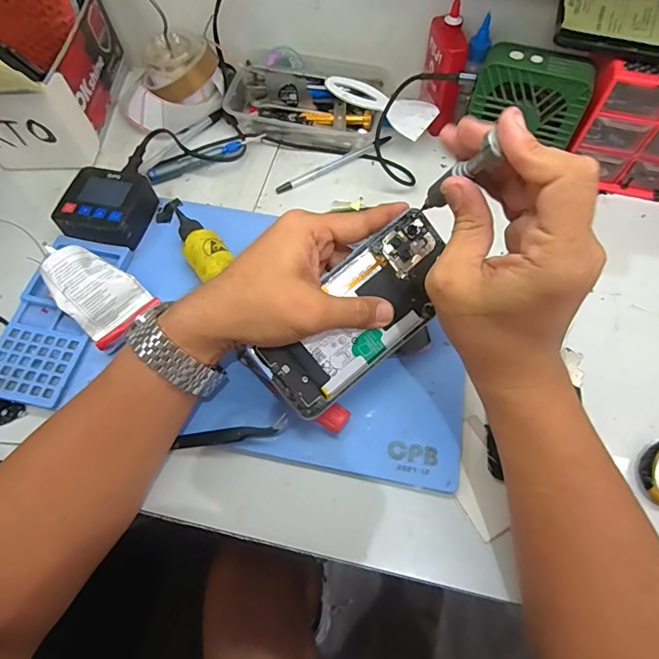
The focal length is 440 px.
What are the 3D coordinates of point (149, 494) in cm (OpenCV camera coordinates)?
(-13.2, 12.1, 33.2)

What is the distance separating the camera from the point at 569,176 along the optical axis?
193mm

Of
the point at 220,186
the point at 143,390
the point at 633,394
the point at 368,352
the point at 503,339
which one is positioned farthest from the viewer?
the point at 220,186

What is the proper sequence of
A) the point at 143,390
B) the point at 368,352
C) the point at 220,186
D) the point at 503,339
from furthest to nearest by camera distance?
the point at 220,186
the point at 368,352
the point at 143,390
the point at 503,339

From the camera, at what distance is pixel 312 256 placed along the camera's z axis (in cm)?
28.7

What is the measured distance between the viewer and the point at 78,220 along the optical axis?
15.46 inches

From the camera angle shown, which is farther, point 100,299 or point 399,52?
point 399,52

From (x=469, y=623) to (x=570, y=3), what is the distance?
106.8cm

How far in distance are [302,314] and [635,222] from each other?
1.222ft

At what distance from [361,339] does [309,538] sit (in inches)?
5.80

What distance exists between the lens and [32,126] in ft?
1.380

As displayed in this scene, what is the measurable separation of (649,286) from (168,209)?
0.464 m

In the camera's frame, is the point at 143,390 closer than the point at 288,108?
Yes

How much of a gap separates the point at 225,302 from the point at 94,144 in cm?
32.2

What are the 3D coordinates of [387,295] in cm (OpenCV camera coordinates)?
(4.3, -2.6, 32.3)

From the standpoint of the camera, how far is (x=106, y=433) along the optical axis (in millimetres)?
276

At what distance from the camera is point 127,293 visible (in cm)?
37.6

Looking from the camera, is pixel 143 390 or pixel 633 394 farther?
pixel 633 394

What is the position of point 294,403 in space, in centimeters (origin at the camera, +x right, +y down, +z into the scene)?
(-2.5, 5.2, 31.4)

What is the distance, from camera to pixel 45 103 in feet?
1.333

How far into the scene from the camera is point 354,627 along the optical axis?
962 millimetres

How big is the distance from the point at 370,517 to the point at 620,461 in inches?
7.67

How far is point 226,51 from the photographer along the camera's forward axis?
48.5 centimetres
